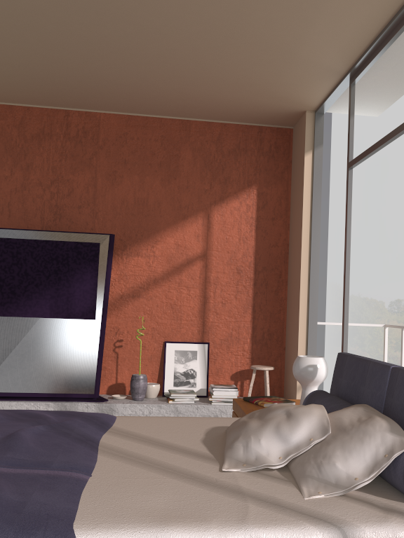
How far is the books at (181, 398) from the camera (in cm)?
602.3
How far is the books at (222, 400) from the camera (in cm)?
605.3
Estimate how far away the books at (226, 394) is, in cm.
605.1
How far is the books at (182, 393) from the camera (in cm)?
601.7
